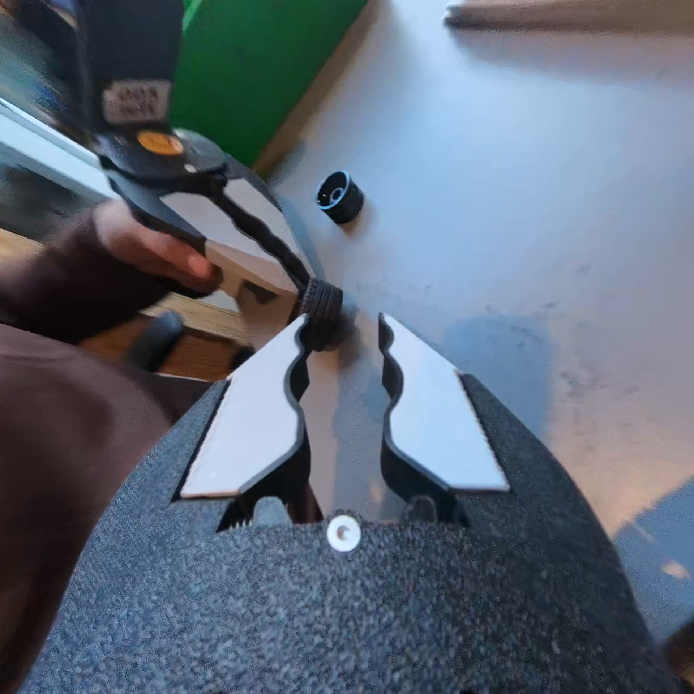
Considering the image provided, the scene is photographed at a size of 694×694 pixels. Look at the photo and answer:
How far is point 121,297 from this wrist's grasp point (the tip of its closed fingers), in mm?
261

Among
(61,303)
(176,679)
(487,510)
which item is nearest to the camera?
(176,679)

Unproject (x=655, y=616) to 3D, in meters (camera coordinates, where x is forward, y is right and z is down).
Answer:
(0.098, 0.103, 0.090)

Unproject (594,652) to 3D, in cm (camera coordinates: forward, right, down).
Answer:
(3.9, 3.3, 4.1)

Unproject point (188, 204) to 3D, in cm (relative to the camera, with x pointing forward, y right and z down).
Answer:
(18.2, -9.9, -8.9)

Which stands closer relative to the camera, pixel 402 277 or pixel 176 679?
pixel 176 679

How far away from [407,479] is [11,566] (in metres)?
0.216

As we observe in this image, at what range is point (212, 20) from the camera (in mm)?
228

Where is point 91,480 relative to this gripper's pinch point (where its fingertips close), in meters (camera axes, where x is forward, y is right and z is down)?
(0.033, -0.163, 0.099)

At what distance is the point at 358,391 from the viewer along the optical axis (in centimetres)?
18.1

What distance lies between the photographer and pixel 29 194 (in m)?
3.062

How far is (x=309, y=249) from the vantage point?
0.239 metres

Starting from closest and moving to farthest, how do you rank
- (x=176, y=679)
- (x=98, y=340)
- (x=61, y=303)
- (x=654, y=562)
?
1. (x=176, y=679)
2. (x=654, y=562)
3. (x=61, y=303)
4. (x=98, y=340)

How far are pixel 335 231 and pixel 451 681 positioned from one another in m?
0.231

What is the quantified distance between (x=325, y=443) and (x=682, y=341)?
17.1cm

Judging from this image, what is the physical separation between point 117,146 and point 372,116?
181 millimetres

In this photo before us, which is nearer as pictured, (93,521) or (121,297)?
(93,521)

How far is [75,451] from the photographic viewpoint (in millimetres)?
194

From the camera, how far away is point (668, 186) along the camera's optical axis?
0.120 m

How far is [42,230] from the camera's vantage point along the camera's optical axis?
3104 mm

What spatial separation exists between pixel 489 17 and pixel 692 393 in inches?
9.35

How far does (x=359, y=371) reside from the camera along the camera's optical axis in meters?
0.184

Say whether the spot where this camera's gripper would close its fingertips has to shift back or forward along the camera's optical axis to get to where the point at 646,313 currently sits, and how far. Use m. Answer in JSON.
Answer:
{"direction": "back", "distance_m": 0.037}

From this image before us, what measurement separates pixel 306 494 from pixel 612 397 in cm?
20.3

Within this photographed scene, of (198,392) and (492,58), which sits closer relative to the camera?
(492,58)

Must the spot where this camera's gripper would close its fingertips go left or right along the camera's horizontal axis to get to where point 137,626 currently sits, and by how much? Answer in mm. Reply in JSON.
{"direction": "left", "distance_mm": 29}

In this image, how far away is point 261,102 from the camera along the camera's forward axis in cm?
28.6
